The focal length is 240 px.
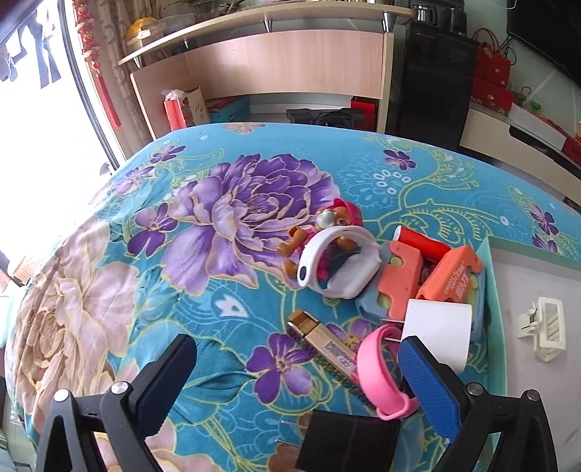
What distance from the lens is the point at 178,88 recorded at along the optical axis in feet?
3.983

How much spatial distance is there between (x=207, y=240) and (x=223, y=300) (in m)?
0.071

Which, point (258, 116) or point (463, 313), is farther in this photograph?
point (258, 116)

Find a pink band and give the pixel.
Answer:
[382, 376]

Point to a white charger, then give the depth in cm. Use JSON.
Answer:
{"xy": [438, 330], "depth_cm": 11.1}

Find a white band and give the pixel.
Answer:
[335, 263]

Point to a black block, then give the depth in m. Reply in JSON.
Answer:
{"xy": [347, 447], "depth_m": 0.086}

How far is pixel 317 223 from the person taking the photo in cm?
19.4

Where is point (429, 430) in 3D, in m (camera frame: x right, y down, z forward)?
(0.091, 0.123, 0.100)

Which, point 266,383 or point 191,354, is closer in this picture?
point 191,354

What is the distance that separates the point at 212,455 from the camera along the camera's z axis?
100mm

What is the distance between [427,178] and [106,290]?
1.258ft

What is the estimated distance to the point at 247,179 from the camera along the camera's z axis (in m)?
0.285

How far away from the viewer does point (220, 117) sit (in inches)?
52.30

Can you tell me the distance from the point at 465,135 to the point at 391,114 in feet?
1.439

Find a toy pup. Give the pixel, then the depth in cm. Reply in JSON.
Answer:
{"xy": [326, 218], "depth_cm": 18.8}

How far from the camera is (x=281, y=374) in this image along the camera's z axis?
13.8 centimetres

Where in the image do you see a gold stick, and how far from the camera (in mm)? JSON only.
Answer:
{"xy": [327, 346], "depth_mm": 134}

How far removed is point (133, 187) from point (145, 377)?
333mm

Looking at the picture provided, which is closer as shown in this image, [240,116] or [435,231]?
[435,231]

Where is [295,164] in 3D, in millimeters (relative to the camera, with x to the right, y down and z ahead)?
(6, -91, 298)

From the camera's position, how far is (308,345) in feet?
0.465

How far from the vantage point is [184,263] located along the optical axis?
210mm
